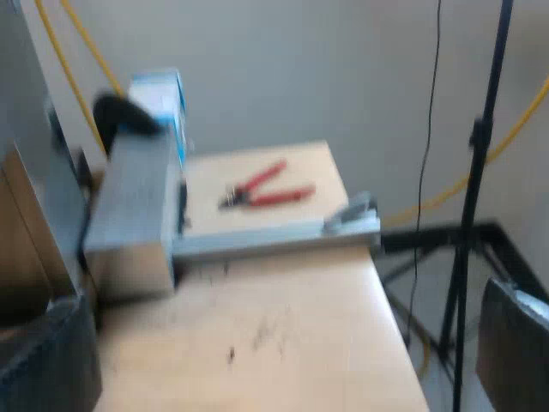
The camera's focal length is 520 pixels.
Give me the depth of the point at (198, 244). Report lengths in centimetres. ~61.0cm
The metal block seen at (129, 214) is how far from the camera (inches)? ~22.9in
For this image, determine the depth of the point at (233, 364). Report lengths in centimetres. ~49.9cm
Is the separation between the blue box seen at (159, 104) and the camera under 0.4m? no
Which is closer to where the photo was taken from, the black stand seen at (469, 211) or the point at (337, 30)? the black stand seen at (469, 211)
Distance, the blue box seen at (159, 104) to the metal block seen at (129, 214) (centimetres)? ~29.1cm
